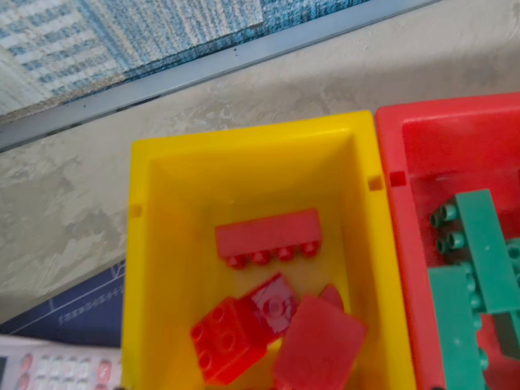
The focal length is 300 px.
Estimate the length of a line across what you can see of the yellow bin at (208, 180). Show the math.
Actual size: about 12.0 cm
Edge pixels: (124, 310), (403, 308)
Apparent size = sqrt((403 - 124)^2 + (310 - 308)^2) = 279 px
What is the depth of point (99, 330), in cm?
20.3
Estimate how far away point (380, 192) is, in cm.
13.3
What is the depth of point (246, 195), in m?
0.200
